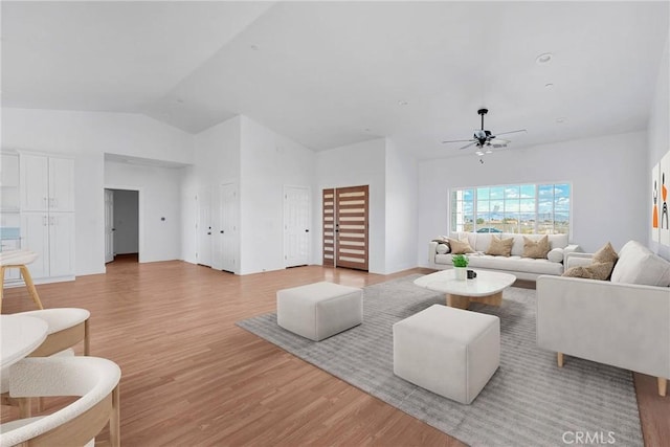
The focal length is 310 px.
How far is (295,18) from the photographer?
3.59m

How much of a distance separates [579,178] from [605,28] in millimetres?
3511

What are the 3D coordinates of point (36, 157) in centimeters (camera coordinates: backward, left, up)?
(-546, 528, 117)

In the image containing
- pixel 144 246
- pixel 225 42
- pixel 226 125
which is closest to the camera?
pixel 225 42

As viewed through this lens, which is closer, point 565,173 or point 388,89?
point 388,89

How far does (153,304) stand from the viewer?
429cm

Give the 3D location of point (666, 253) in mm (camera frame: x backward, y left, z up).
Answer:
(-3092, -3317, -304)

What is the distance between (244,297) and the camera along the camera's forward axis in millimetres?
4641

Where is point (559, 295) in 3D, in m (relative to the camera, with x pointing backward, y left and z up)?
(-2.41, -1.75, -0.56)

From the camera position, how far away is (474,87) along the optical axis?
4383 mm

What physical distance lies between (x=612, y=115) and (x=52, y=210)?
9.65m

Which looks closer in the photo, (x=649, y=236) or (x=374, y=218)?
(x=649, y=236)

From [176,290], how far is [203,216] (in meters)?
3.25

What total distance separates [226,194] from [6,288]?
13.1ft

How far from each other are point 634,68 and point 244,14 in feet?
15.2

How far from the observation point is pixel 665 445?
166cm

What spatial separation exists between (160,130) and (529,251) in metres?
8.45

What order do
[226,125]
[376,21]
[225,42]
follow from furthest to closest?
[226,125] → [225,42] → [376,21]

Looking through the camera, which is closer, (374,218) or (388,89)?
(388,89)

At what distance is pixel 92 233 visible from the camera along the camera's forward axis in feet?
21.6

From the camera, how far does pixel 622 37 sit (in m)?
3.19

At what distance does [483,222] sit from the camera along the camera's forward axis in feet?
23.1

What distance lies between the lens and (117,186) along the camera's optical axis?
7910 millimetres
